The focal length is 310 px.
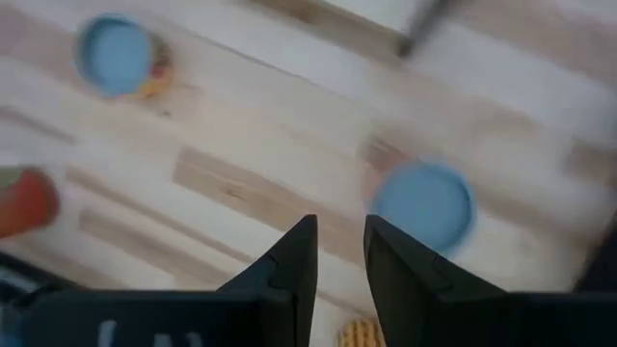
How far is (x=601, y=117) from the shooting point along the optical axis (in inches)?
9.90

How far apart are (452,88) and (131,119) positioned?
29.1 cm

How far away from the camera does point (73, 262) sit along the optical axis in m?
0.316

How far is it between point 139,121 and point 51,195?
12.0cm

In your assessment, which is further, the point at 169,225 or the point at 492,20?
the point at 169,225

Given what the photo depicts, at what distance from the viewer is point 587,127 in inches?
9.99

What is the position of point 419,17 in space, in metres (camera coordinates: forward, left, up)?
(0.235, -0.081, 0.121)

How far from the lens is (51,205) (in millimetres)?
301

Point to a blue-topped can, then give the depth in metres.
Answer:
(424, 204), 0.204 metres

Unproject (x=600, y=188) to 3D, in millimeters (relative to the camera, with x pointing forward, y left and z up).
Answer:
(260, -244, -12)

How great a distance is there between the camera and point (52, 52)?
281mm

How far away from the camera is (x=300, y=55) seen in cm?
26.3

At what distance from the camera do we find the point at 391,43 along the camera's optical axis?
256mm

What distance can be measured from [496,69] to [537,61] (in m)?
0.032

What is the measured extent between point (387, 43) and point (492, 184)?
0.501ft

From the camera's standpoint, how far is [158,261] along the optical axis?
30.8cm
